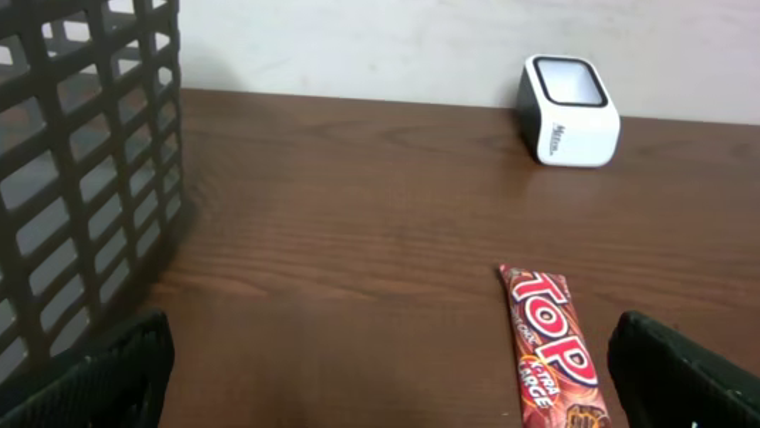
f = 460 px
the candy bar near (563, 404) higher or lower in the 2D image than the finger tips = lower
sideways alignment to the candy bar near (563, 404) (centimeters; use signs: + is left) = -9.6
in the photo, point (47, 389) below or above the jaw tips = below
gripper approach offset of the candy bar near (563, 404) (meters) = 0.099
